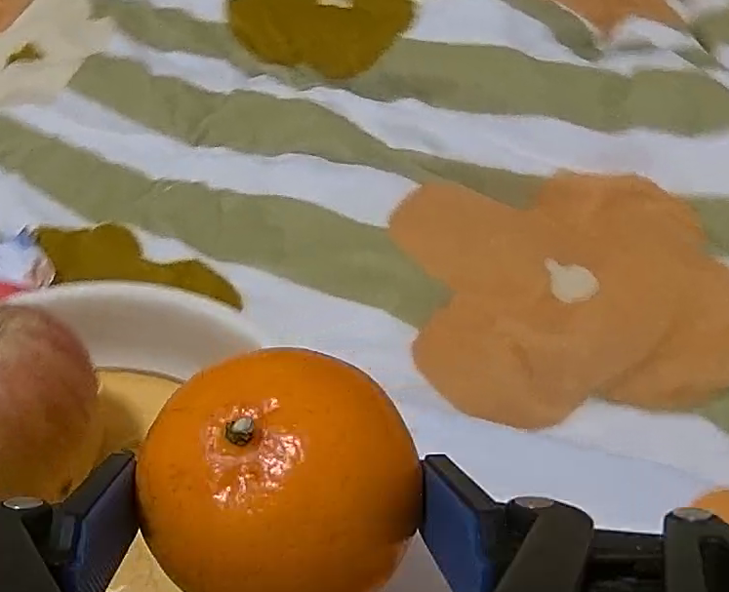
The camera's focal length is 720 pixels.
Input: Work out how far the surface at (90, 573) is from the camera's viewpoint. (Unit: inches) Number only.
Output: 3.8
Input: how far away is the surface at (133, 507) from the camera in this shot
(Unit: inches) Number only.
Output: 4.9
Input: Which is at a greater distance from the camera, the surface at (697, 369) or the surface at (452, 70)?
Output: surface at (452, 70)
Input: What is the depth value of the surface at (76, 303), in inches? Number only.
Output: 9.6
